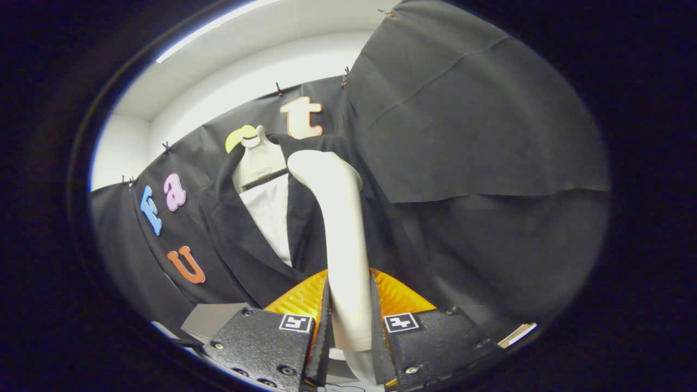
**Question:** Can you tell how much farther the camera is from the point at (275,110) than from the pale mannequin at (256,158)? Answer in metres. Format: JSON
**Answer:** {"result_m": 0.399}

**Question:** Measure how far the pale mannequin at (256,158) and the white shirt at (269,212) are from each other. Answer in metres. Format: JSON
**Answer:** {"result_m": 0.144}

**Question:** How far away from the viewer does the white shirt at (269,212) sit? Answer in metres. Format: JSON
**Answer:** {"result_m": 0.326}

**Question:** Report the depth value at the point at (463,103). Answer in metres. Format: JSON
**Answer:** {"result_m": 0.296}

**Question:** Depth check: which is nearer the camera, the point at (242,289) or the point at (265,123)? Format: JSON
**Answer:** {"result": "point at (242,289)"}

